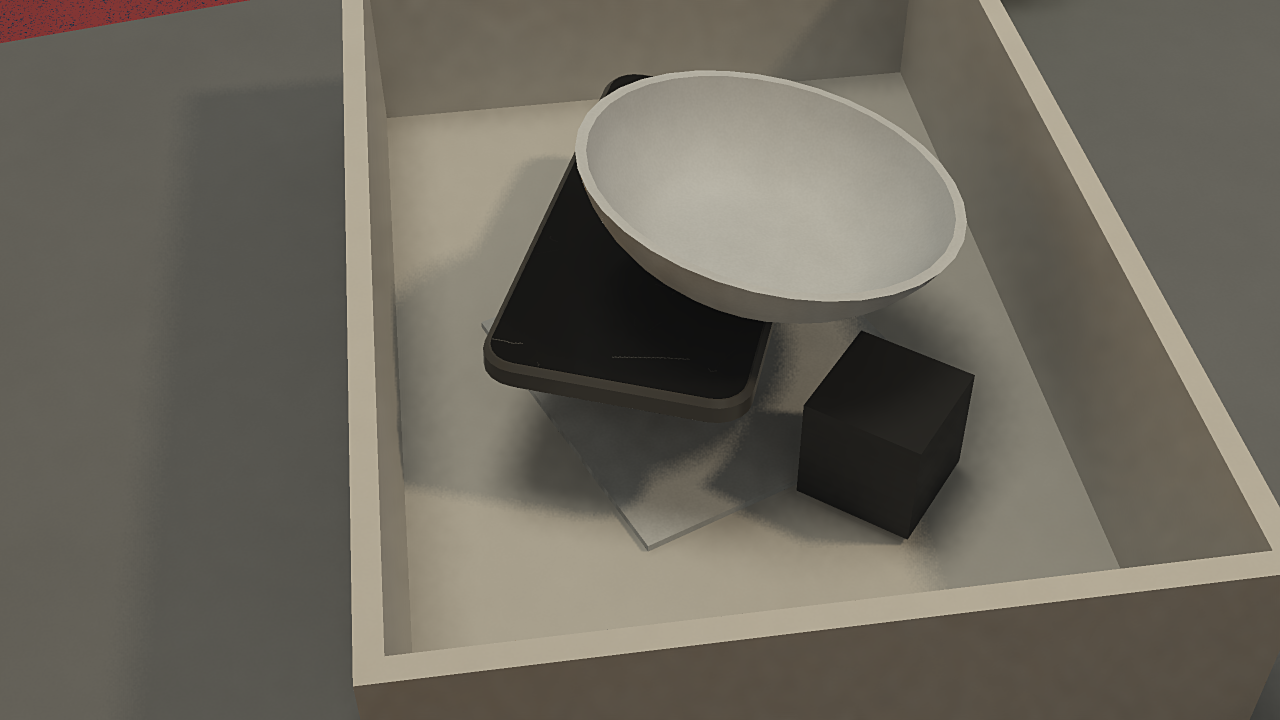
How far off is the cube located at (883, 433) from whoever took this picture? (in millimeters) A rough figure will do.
424mm

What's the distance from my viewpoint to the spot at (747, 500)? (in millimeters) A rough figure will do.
452mm

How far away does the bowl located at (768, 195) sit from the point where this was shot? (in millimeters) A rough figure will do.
479mm

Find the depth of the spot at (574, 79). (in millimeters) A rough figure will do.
586mm

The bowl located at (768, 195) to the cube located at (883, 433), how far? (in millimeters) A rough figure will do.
91mm

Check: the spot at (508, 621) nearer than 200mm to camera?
Nope

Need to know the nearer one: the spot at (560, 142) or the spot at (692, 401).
The spot at (692, 401)

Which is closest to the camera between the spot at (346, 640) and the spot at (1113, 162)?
The spot at (346, 640)

